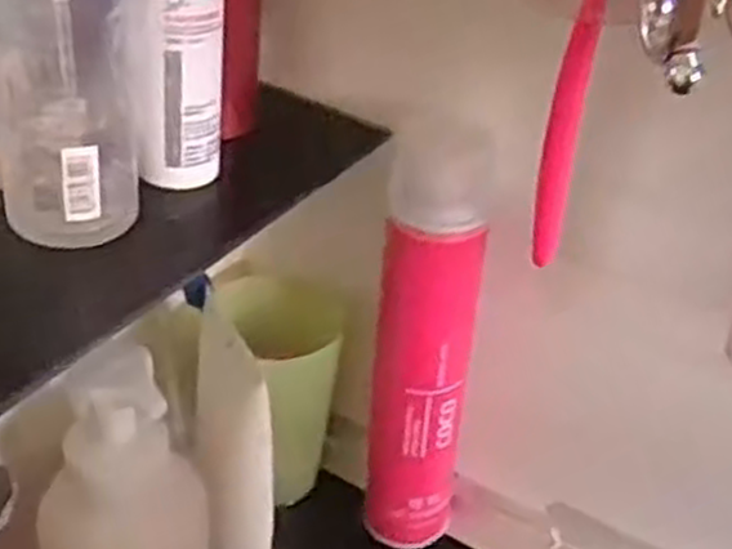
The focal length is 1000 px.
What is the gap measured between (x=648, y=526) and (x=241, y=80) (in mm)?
338

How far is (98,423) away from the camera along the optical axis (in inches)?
17.73

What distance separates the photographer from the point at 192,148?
43.7cm

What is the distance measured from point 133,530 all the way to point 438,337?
0.17 m

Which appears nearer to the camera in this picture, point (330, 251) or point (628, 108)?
point (628, 108)

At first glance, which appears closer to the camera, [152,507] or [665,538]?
[152,507]

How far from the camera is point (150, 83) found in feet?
1.36

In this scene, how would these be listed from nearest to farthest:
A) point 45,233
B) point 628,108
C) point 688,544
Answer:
1. point 45,233
2. point 628,108
3. point 688,544

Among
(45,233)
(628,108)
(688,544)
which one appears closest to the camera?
(45,233)

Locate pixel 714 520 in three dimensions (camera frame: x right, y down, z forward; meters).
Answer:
(0.196, 0.138, 0.550)

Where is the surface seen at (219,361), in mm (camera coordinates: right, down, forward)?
(-73, 44, 511)

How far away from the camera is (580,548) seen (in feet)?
1.93

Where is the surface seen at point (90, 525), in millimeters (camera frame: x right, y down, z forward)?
(-126, 115, 475)

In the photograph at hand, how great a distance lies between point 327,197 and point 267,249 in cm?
5.7

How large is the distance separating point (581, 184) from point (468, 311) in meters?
0.09

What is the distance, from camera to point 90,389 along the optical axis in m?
0.43

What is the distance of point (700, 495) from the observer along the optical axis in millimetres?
547

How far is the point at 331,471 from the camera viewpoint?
2.062ft

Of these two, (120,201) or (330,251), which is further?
(330,251)

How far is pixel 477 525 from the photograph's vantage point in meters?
0.62

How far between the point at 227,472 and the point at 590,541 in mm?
219

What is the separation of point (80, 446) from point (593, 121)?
0.28m

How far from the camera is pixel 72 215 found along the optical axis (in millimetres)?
391
